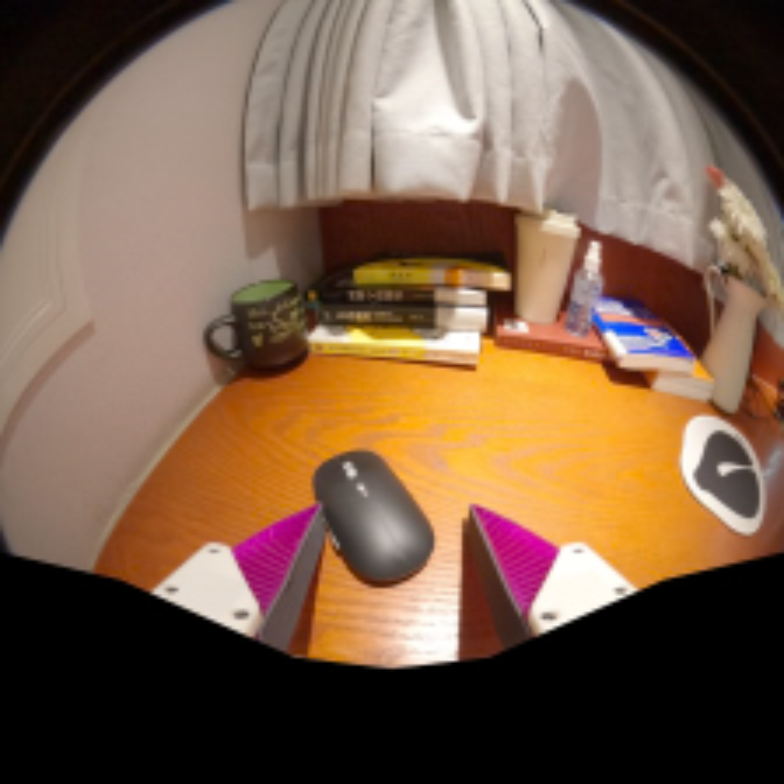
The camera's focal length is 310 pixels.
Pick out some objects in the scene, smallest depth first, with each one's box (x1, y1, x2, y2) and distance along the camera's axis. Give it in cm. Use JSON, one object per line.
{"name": "black computer mouse", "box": [315, 452, 434, 584], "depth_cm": 17.0}
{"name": "black mug", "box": [203, 280, 308, 371], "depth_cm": 31.1}
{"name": "book", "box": [592, 298, 696, 374], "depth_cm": 31.5}
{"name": "white paper cup", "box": [514, 210, 581, 322], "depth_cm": 31.6}
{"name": "clear spray bottle", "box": [567, 242, 606, 336], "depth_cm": 31.8}
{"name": "book", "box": [354, 256, 511, 290], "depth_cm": 36.1}
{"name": "book", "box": [315, 304, 490, 332], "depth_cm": 36.6}
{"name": "book", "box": [308, 326, 480, 368], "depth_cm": 37.1}
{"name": "book", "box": [494, 301, 609, 364], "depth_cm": 38.3}
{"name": "book", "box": [304, 266, 486, 308], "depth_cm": 40.4}

